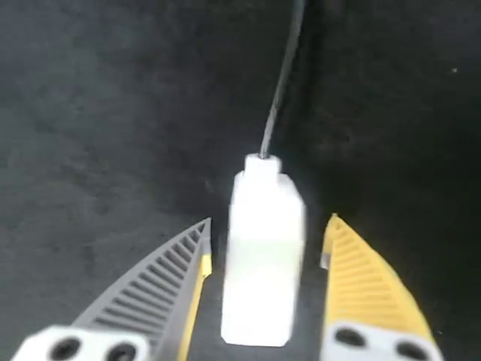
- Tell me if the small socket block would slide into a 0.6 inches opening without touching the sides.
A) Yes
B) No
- B
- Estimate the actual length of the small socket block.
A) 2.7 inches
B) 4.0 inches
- A
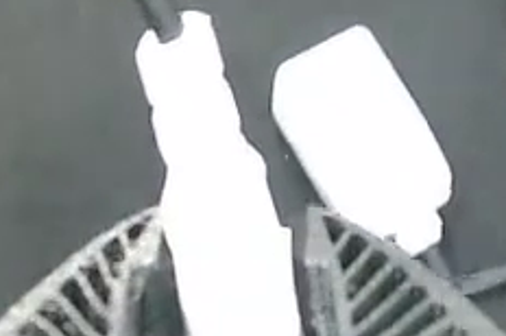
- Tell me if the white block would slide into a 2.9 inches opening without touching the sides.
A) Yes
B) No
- A
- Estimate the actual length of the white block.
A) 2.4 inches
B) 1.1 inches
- A
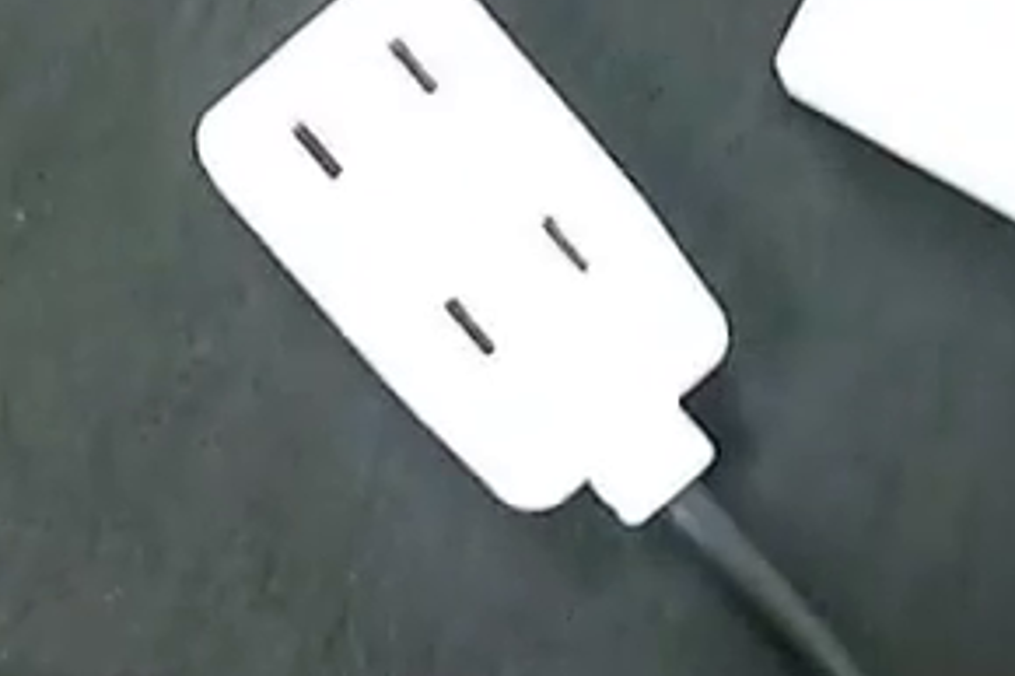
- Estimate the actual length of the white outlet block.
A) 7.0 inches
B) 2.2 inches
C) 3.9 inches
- B
